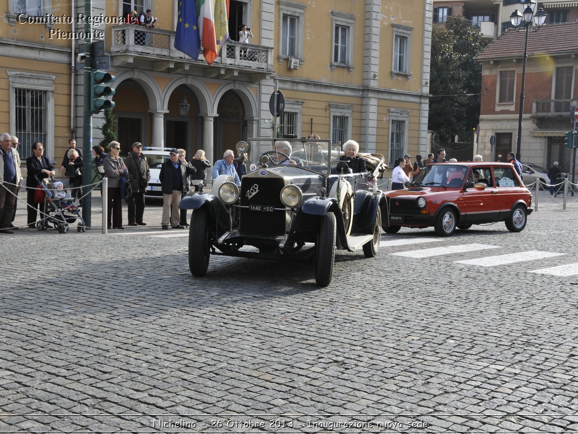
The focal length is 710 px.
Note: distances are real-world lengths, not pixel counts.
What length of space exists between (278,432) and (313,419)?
26 centimetres

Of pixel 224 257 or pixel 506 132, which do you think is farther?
pixel 506 132

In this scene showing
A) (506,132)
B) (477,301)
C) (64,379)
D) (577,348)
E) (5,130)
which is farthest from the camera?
(506,132)

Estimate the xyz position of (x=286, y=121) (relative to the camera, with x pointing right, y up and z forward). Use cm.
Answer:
(-12, 417, 3086)

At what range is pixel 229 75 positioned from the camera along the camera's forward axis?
28.0 m

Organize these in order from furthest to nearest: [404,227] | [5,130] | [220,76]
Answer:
1. [220,76]
2. [5,130]
3. [404,227]

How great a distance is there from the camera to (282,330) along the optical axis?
6.27m

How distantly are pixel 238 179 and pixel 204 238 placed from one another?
230 cm

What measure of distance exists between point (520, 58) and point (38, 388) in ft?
150

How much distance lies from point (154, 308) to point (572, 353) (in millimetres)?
3840

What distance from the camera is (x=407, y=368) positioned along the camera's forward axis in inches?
206

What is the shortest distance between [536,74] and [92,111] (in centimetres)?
3823

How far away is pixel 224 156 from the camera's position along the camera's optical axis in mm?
14621

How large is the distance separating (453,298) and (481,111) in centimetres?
4251

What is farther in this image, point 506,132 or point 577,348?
point 506,132

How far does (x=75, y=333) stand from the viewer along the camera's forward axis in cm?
595

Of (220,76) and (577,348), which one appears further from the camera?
(220,76)

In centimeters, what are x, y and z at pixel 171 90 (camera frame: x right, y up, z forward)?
(-445, 477, 2667)

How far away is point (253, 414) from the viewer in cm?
424

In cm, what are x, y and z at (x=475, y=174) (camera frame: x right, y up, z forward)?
(399, 91, 1513)

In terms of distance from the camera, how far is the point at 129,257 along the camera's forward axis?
10272 mm

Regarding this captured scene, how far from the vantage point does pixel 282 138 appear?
10125 mm

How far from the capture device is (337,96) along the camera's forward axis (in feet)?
107
